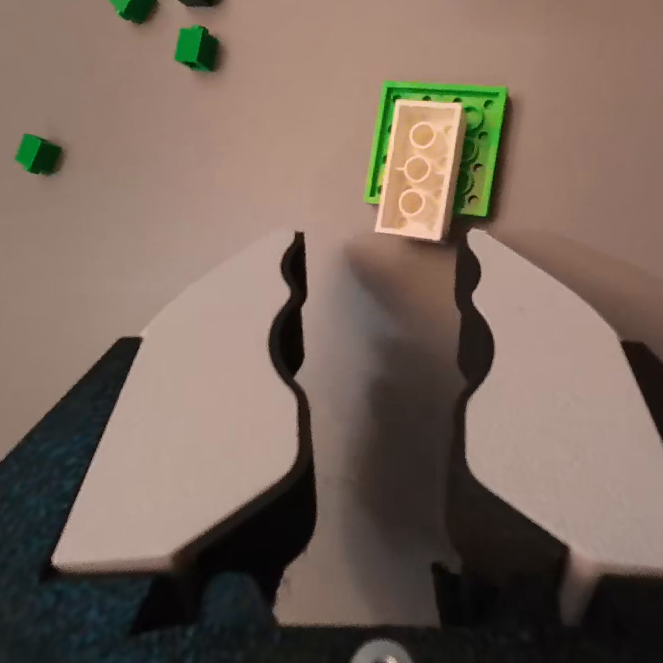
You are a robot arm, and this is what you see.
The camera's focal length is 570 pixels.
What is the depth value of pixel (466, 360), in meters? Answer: Approx. 0.107 m
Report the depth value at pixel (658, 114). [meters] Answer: Approx. 0.124 m
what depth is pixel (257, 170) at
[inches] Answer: Approx. 6.5 in
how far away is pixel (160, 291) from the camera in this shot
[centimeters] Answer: Approx. 18.1 cm
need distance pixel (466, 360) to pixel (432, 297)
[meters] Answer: Approx. 0.044 m
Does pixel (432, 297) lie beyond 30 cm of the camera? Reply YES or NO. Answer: NO
